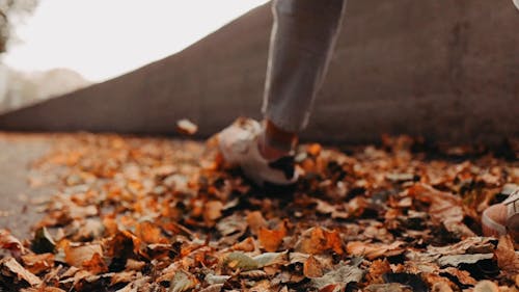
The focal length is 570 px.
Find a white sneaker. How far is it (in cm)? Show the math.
Pixel: (251, 156)
Opposite edges: (223, 130), (291, 184)
Span in the image = sqrt((291 - 223)**2 + (184 - 130)**2) = 87 px
True span ~ 24.1 cm
Depth = focal length * true span / span in the image = 570 * 24.1 / 87 = 157.9 cm
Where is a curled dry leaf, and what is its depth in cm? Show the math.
Pixel: (375, 249)
Opposite edges: (346, 248), (404, 249)
Span in the image = sqrt((404 - 346)**2 + (249 - 248)**2) = 58 px
True span ~ 10.8 cm
Depth = focal length * true span / span in the image = 570 * 10.8 / 58 = 106.1 cm
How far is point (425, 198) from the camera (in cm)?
132.4
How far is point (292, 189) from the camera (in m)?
1.570
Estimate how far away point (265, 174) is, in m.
1.535
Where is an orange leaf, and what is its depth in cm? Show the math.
Pixel: (320, 241)
Opposite edges: (298, 243), (342, 241)
Span in the image = sqrt((342 - 298)**2 + (243 - 241)**2) = 44 px
True span ~ 8.3 cm
Depth = focal length * true span / span in the image = 570 * 8.3 / 44 = 107.5 cm
